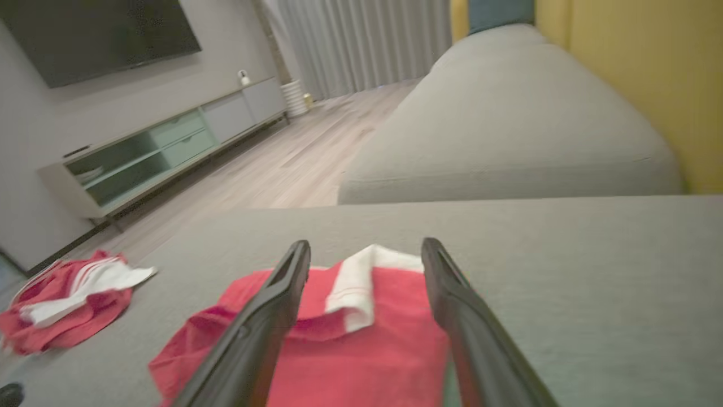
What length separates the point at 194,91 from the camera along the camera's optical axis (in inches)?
96.09

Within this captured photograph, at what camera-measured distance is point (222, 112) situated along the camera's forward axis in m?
2.320

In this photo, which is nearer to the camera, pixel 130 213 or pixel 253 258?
pixel 253 258

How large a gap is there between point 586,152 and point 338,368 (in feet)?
1.493

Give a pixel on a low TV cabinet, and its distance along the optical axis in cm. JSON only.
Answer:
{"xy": [153, 153], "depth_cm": 188.6}

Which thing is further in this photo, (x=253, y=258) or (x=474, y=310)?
(x=253, y=258)

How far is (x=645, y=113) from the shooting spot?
484 millimetres

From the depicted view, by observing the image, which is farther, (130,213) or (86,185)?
(130,213)

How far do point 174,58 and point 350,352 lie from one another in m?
3.035

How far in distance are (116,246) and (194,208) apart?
0.463 meters

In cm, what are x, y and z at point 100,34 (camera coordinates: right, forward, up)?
(-176.1, 176.1, 129.5)

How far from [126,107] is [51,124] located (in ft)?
1.563

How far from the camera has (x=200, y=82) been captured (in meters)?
2.487

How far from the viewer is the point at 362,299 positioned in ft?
0.500

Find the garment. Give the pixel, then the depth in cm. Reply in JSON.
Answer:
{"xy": [361, 350], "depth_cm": 14.2}

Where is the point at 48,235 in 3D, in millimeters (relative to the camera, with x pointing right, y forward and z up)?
(-1941, 1631, -56)

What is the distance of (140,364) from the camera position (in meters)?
0.243

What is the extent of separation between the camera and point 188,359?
146 mm

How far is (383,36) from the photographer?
124.77 inches
